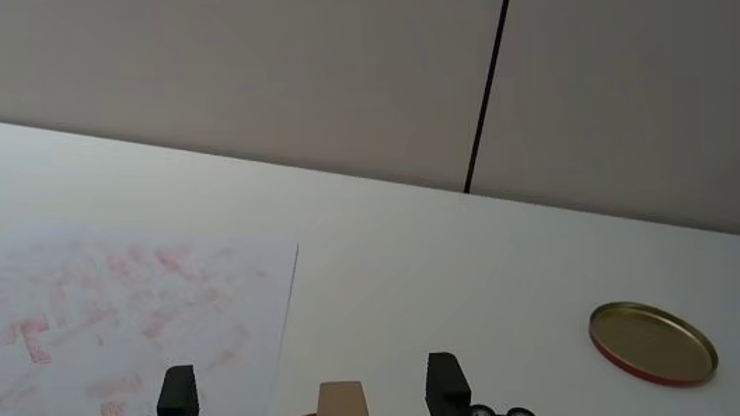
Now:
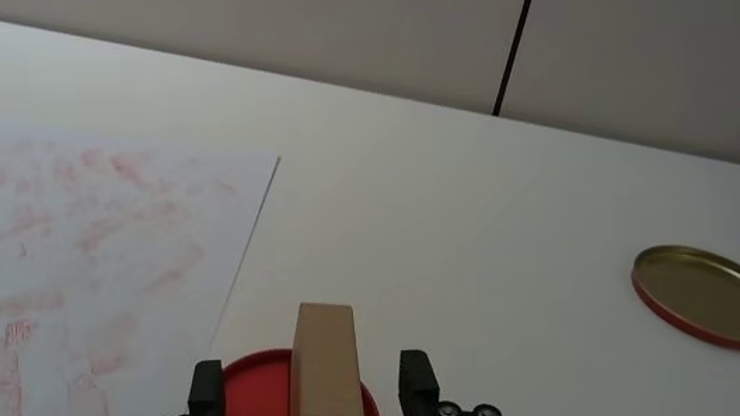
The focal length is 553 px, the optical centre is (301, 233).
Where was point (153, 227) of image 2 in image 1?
[203, 313]
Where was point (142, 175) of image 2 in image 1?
[184, 267]
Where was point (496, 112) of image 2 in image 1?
[467, 190]
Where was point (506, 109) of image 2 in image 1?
[475, 187]
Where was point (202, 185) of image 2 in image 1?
[236, 273]
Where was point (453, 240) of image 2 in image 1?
[447, 308]
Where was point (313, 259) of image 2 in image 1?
[337, 333]
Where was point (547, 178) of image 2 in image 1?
[516, 249]
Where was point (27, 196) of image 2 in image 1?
[92, 292]
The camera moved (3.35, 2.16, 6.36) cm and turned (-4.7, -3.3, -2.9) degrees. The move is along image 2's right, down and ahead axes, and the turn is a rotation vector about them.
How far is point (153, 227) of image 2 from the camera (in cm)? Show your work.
Match in image 1: (203, 313)
Lens distortion: small
Without the rotation = (203, 313) rotated by (4.7, 3.3, 2.9) degrees = (234, 262)
Shift in x = 234 - 153 = 81 px
Pixels from centre = 234 - 301 = -67 px
Depth = (focal length * move right - pixels from centre * move ahead) / shift = (553 * 3.35 - (-67) * 6.36) / 81 = (1852.55 - (-426.12)) / 81 = 2278.67 / 81 = 28.1 cm
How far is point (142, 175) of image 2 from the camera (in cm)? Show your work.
Match in image 1: (184, 267)
Lens distortion: small
Without the rotation = (184, 267) rotated by (4.7, 3.3, 2.9) degrees = (217, 216)
Shift in x = 217 - 142 = 75 px
Pixels from centre = 217 - 301 = -84 px
Depth = (focal length * move right - pixels from centre * move ahead) / shift = (553 * 3.35 - (-84) * 6.36) / 75 = (1852.55 - (-534.24)) / 75 = 2386.79 / 75 = 31.8 cm
